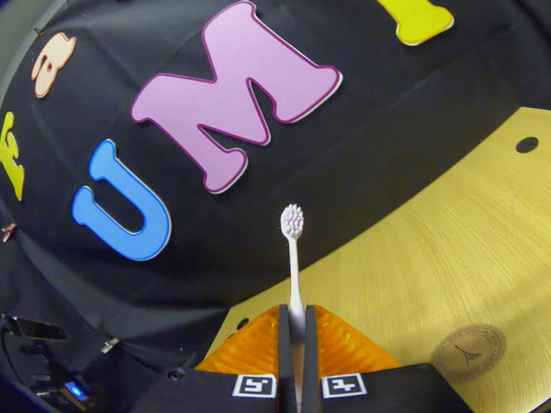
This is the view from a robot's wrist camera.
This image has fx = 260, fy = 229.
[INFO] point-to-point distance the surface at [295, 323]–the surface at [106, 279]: 34.3 inches
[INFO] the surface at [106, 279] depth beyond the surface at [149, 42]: 13.0 inches
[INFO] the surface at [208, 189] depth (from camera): 20.8 inches
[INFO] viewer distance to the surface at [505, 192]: 11.0 inches
